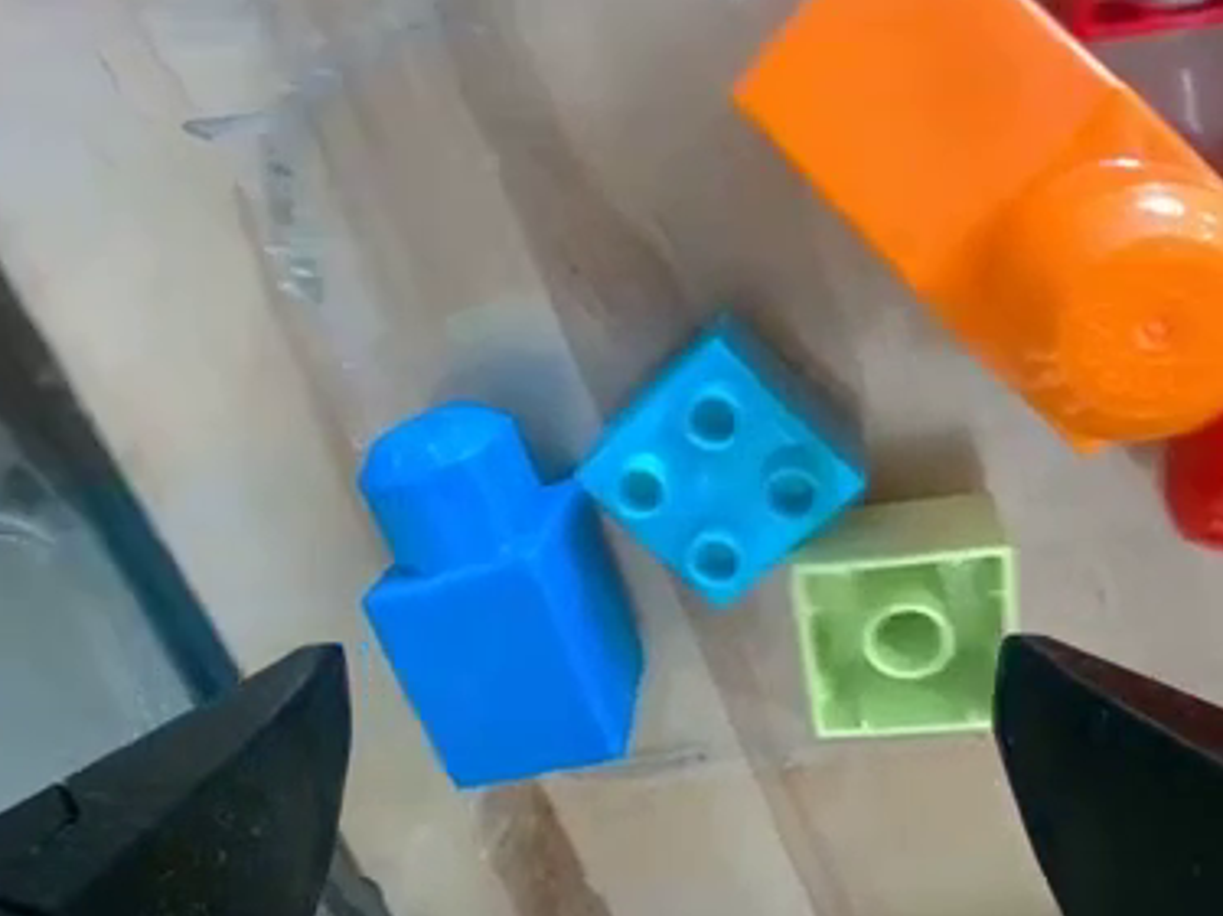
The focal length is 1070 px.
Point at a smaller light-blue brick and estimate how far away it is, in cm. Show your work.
Position in the image: (719, 464)
Edge pixels: (643, 387), (800, 543)
Apparent span = √((800 − 643)² + (543 − 387)²) = 221 px
Actual span ≈ 3.3 cm
Depth = focal length × actual span / apparent span = 1070 × 3.3 / 221 = 16.0 cm
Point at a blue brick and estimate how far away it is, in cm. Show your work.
Position in the image: (500, 601)
Edge pixels: (425, 413), (558, 771)
Apparent span = √((558 − 425)² + (771 − 413)²) = 382 px
Actual span ≈ 6.3 cm
Depth = focal length × actual span / apparent span = 1070 × 6.3 / 382 = 17.6 cm
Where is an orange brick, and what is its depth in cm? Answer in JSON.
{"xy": [1028, 180], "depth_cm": 11.7}
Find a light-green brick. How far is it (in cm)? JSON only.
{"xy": [905, 630], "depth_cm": 16.7}
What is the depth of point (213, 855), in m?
0.075
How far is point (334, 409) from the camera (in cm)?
19.4
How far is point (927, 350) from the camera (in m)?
0.169
